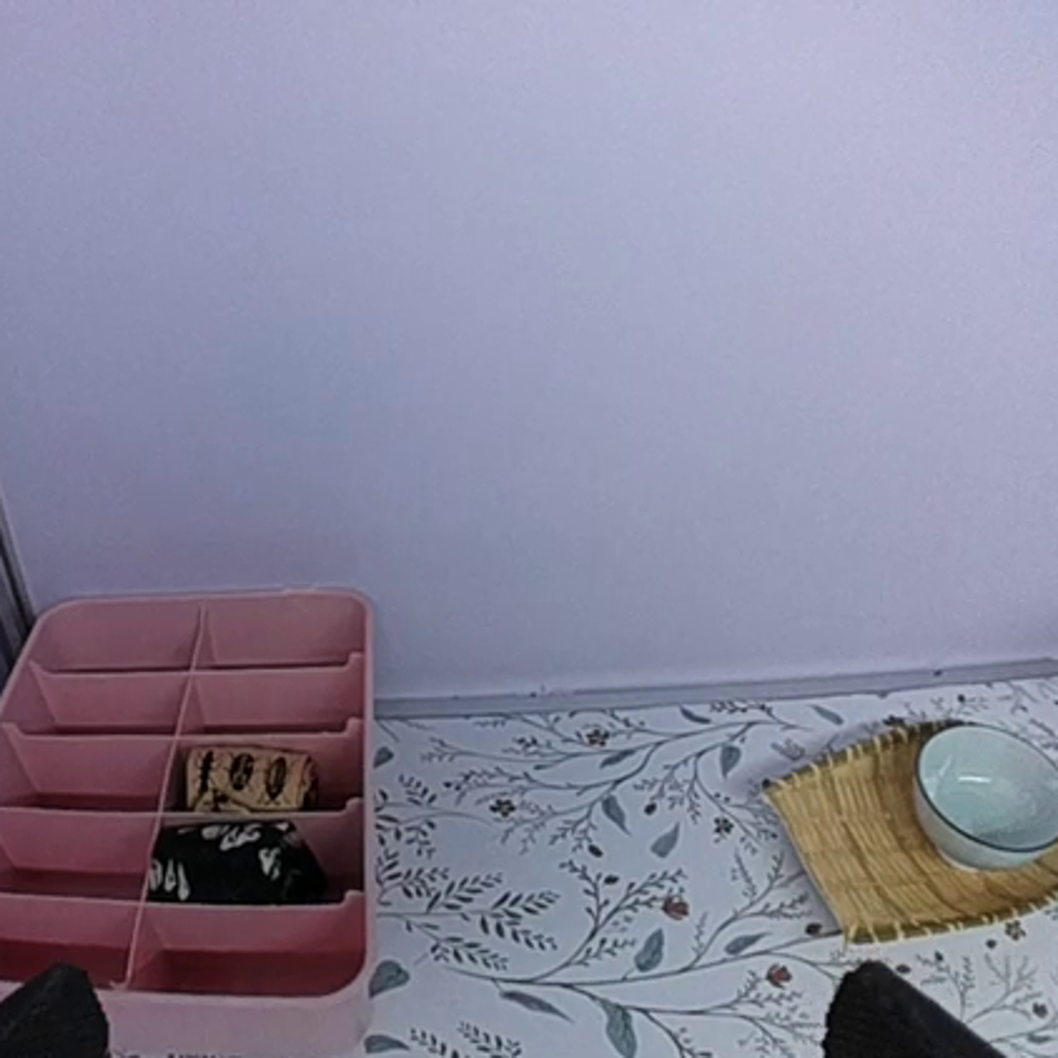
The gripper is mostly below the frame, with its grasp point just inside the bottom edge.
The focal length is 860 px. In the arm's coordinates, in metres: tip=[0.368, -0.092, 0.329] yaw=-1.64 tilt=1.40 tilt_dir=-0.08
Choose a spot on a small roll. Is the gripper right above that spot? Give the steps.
Small roll: pixel (231, 778)
Going straight down, the gripper lands: below the image
Error right in the image ≈ -0.118 m
Error up in the image ≈ 0.266 m
Image right, in the arm's axes = (cos(yaw), sin(yaw)) = (cos(-1.64), sin(-1.64)) = (-0.069, -0.998)
Image up, in the arm's axes = (-sin(yaw), cos(yaw)) = (0.998, -0.069)
Move = error right * image right + error up * image up = -0.118 * (-0.069, -0.998) + 0.266 * (0.998, -0.069) = (0.274, 0.099) m
Goal = tip + move = (0.368, -0.092) + (0.274, 0.099) = (0.642, 0.007) m
Distance to move = sqrt(0.274^2 + 0.099^2) = 0.291 m
Lined up (within 0.02 m)? 0.291 >= 0.02, so no
